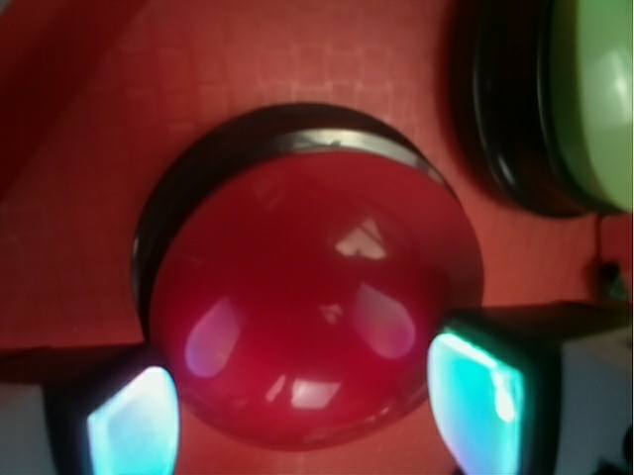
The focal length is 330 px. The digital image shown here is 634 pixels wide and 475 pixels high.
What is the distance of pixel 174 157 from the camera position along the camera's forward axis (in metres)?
0.076

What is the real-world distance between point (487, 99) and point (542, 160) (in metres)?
0.020

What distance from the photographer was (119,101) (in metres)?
0.070

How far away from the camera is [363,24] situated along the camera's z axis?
0.075 metres

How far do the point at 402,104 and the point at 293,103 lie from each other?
0.094ft

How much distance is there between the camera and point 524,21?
2.52 inches

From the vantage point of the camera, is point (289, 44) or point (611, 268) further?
point (611, 268)

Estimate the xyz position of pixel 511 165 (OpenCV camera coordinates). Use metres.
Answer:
(0.053, -0.019, 0.080)

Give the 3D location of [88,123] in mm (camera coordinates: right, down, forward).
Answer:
(-48, -27, 70)

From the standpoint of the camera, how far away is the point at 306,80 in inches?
3.04

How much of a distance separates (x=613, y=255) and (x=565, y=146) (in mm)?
82

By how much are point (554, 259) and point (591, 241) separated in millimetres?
20

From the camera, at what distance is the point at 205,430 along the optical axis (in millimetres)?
101

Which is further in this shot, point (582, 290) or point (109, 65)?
point (582, 290)

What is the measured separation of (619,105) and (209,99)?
0.090 metres

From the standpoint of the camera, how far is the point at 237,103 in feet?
0.247

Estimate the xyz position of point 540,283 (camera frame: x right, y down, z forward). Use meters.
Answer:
(0.086, 0.015, 0.113)

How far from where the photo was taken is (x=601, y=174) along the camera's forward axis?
0.066 meters

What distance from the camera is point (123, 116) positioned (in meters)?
0.071

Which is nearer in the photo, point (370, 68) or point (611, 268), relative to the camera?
point (370, 68)
